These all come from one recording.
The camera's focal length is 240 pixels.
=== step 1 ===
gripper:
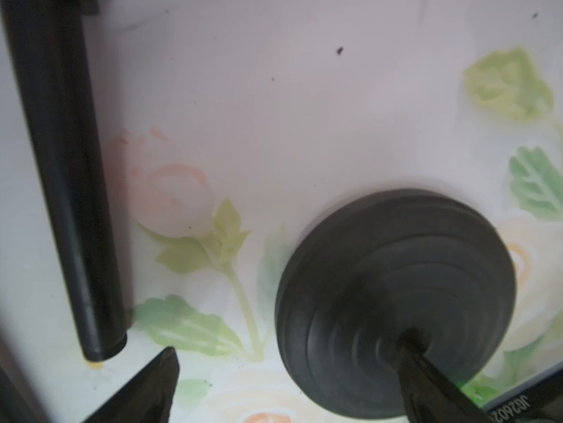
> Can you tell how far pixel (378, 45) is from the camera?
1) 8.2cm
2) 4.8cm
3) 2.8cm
1
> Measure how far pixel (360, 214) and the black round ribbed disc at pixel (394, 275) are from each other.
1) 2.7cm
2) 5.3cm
1
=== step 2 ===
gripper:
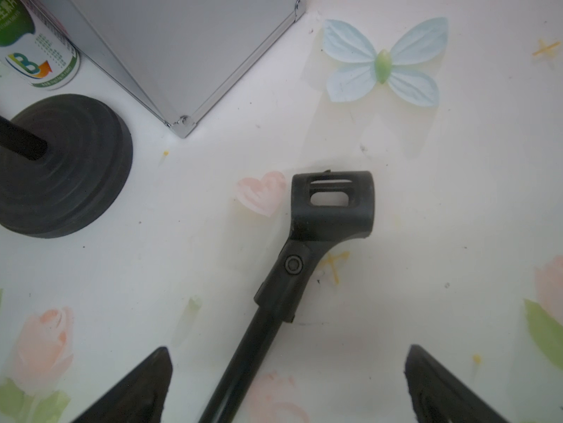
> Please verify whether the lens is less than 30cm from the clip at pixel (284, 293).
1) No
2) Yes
2
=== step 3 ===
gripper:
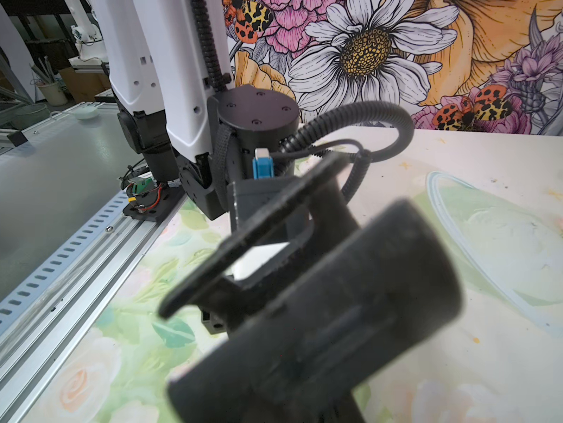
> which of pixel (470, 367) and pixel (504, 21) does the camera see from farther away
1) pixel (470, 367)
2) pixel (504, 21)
2
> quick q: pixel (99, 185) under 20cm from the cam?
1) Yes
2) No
2
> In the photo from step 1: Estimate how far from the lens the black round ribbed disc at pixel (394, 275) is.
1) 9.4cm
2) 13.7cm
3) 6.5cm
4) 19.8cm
1
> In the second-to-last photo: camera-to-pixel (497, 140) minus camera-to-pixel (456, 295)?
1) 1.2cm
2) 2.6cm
2
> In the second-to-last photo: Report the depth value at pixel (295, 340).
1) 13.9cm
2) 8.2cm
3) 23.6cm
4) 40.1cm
1
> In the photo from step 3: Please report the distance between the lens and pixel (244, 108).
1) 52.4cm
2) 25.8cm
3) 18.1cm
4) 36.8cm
3
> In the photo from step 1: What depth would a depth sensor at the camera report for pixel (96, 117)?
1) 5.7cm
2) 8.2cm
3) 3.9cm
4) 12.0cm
2
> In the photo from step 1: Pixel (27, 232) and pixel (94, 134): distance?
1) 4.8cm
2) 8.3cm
1
